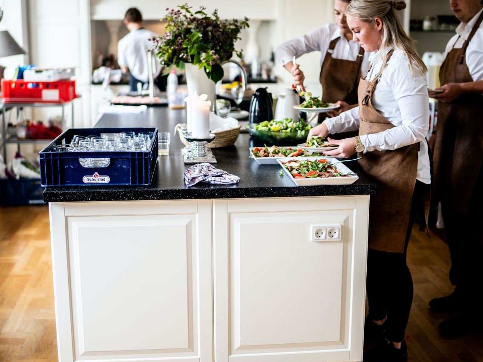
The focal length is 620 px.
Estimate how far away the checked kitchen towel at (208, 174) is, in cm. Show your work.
Edge pixels: (184, 180), (240, 178)
Physical size ≈ 21.0 cm
Size in the image = √((240 − 184)² + (180 − 178)²) = 56 px
Distance from the camera = focal length × physical size / size in the image = 620 × 21.0 / 56 = 232.5 cm
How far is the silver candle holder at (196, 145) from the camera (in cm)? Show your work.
Edge pixels: (181, 155), (214, 155)
Physical size ≈ 14.2 cm
Size in the image = 214 − 181 = 33 px
Distance from the camera = focal length × physical size / size in the image = 620 × 14.2 / 33 = 266.8 cm
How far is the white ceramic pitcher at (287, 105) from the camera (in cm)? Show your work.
Edge pixels: (287, 88), (287, 118)
Physical size ≈ 15.8 cm
Size in the image = 118 − 88 = 30 px
Distance from the camera = focal length × physical size / size in the image = 620 × 15.8 / 30 = 326.5 cm
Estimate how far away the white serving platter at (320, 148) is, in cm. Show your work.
Edge pixels: (296, 146), (336, 149)
Physical size ≈ 16.6 cm
Size in the image = √((336 − 296)² + (149 − 146)²) = 40 px
Distance from the camera = focal length × physical size / size in the image = 620 × 16.6 / 40 = 257.3 cm
